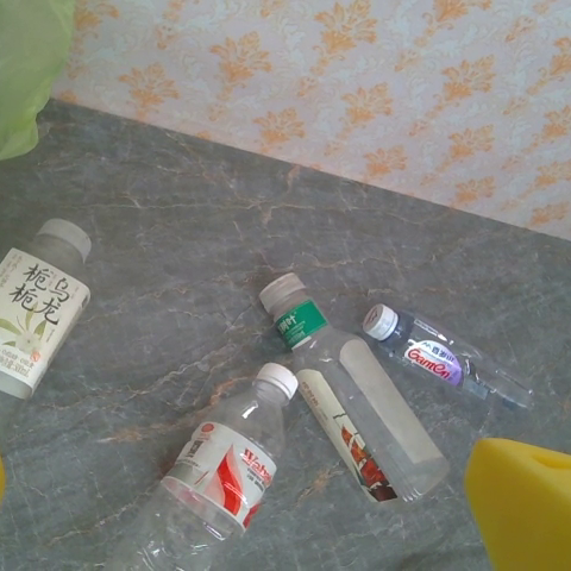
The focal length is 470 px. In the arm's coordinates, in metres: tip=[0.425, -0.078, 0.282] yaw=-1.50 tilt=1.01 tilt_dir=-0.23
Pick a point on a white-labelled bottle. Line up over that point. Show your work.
White-labelled bottle: at (19, 309)
Spot straight below the gripper: (67, 512)
Offset right in the picture ≈ -0.054 m
Offset up in the picture ≈ 0.116 m
Picture right, in the arm's axes = (cos(yaw), sin(yaw)) = (cos(-1.50), sin(-1.50)) = (0.071, -0.997)
Picture up, in the arm's axes = (-sin(yaw), cos(yaw)) = (0.997, 0.071)
Move = offset right × picture right + offset up × picture up = -0.054 × (0.071, -0.997) + 0.116 × (0.997, 0.071) = (0.112, 0.062) m
Goal = tip + move = (0.425, -0.078) + (0.112, 0.062) = (0.537, -0.016) m
Distance to move = √(0.112² + 0.062²) = 0.128 m
Already lined up (within 0.02 m)? 0.128 ≥ 0.02, so no
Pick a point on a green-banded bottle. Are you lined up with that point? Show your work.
Green-banded bottle: at (352, 412)
Spot straight below the gripper: (67, 512)
Offset right in the picture ≈ 0.197 m
Offset up in the picture ≈ 0.072 m
Picture right, in the arm's axes = (cos(yaw), sin(yaw)) = (cos(-1.50), sin(-1.50)) = (0.071, -0.997)
Picture up, in the arm's axes = (-sin(yaw), cos(yaw)) = (0.997, 0.071)
Move = offset right × picture right + offset up × picture up = 0.197 × (0.071, -0.997) + 0.072 × (0.997, 0.071) = (0.086, -0.191) m
Goal = tip + move = (0.425, -0.078) + (0.086, -0.191) = (0.511, -0.269) m
Distance to move = √(0.086² + (-0.191)²) = 0.209 m
Lined up (within 0.02 m)? 0.209 ≥ 0.02, so no
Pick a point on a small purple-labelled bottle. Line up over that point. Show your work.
Small purple-labelled bottle: at (441, 359)
Spot straight below the gripper: (67, 512)
Offset right in the picture ≈ 0.309 m
Offset up in the picture ≈ 0.130 m
Picture right, in the arm's axes = (cos(yaw), sin(yaw)) = (cos(-1.50), sin(-1.50)) = (0.071, -0.997)
Picture up, in the arm's axes = (-sin(yaw), cos(yaw)) = (0.997, 0.071)
Move = offset right × picture right + offset up × picture up = 0.309 × (0.071, -0.997) + 0.130 × (0.997, 0.071) = (0.152, -0.299) m
Goal = tip + move = (0.425, -0.078) + (0.152, -0.299) = (0.577, -0.377) m
Distance to move = √(0.152² + (-0.299)²) = 0.335 m
Already lined up (within 0.02 m)? 0.335 ≥ 0.02, so no
